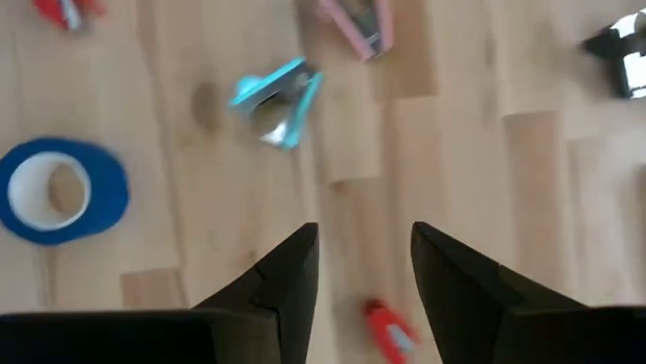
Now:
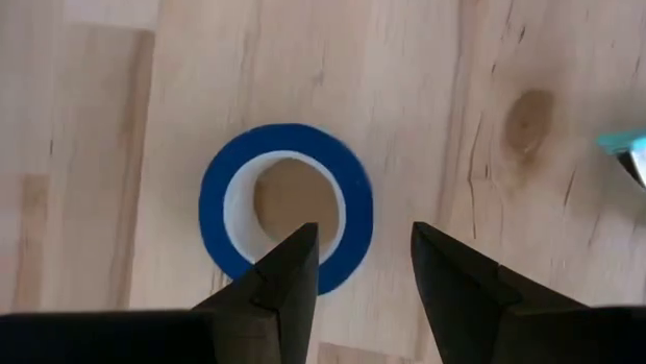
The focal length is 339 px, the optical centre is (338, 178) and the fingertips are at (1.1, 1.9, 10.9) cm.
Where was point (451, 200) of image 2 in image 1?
[173, 163]
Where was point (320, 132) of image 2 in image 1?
[75, 139]
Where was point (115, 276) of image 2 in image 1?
out of view
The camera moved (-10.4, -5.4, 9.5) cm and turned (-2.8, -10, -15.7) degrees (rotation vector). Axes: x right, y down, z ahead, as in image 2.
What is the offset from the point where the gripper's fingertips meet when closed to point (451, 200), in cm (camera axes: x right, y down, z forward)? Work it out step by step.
Match in image 1: (173, 163)
Lens distortion: small
Corrected for the turn = (173, 163) rotated by (2.8, 10, 15.7) degrees = (251, 114)
Shift in x = 251 − 451 = -200 px
Pixels from centre = 251 − 338 = -87 px
Depth = (focal length × move right − pixels from centre × move ahead) ÷ shift = (339 × (-10.4) − (-87) × 9.5) ÷ (-200) = (-3525.6 − (-826.5)) ÷ (-200) = -2699.1 ÷ (-200) = 13.5 cm
Right of the camera = (x − centre x) × depth ÷ focal length = (451 − 338) × 13.5 ÷ 339 = 4.5 cm
Down from the camera = (y − centre y) × depth ÷ focal length = (200 − 178) × 13.5 ÷ 339 = 0.9 cm
Offset = (right, down, depth) − fingertips = (4.5, 0.9, 13.5) − (1.1, 1.9, 10.9) = (3.4, -1.0, 2.6) cm
Would the fingertips close on that exact spot? no
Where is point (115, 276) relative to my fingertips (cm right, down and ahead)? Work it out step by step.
Match in image 1: out of view, so can't triangulate
Depth ≈ 15.1 cm
Right of the camera ≈ -10.1 cm
Down from the camera ≈ 4.5 cm
Offset = (right, down, depth) − fingertips = (-10.1, 4.5, 15.1) − (1.1, 1.9, 10.9) = (-11.2, 2.6, 4.2) cm
Would the fingertips close on that exact spot? no
